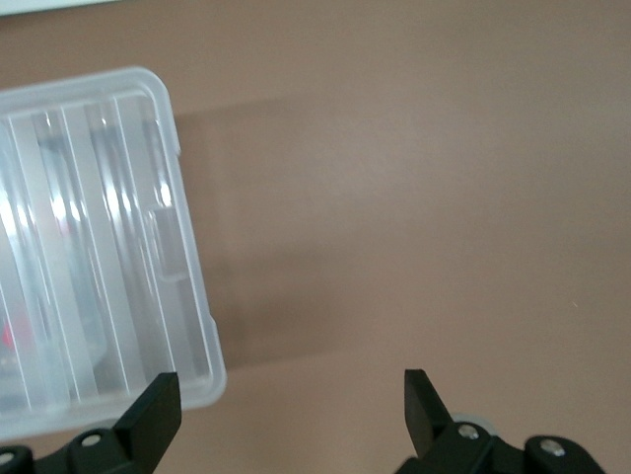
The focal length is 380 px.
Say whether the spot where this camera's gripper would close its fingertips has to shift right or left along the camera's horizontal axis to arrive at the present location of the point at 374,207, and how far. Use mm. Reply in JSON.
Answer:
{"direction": "right", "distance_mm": 101}

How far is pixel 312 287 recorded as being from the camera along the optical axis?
0.63 meters

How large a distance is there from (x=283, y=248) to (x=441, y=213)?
0.26 metres

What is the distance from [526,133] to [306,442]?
0.63 m

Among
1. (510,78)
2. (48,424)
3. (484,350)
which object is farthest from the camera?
(484,350)

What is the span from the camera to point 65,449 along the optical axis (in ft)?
0.33

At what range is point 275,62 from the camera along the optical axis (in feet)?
1.93

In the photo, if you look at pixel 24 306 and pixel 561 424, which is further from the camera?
pixel 561 424

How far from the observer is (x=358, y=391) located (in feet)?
2.13

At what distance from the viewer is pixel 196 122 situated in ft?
1.96

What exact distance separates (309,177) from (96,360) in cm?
39.2

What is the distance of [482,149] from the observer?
0.60 metres

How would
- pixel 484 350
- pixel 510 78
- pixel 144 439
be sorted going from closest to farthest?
pixel 144 439 < pixel 510 78 < pixel 484 350

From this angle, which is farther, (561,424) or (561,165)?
(561,424)

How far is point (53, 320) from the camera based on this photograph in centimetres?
48.1

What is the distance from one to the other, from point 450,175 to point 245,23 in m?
0.40

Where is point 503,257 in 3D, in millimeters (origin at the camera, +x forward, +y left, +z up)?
(624, -305, -31)

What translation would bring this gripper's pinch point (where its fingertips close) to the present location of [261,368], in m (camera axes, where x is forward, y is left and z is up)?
(0.479, 0.084, -0.160)

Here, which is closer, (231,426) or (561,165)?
(561,165)

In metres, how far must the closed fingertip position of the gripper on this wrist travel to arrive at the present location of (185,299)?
0.34

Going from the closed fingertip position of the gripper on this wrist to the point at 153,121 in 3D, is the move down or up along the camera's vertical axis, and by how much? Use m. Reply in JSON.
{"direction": "up", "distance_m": 0.200}

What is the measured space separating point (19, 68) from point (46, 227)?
295 mm

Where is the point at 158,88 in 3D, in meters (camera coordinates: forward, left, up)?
(0.435, 0.183, 0.172)

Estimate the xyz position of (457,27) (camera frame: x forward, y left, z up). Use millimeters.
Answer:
(585, -216, 326)

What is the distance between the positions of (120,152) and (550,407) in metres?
0.78

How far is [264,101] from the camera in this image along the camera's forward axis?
0.59 metres

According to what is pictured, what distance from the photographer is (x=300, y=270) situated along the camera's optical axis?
2.052 feet
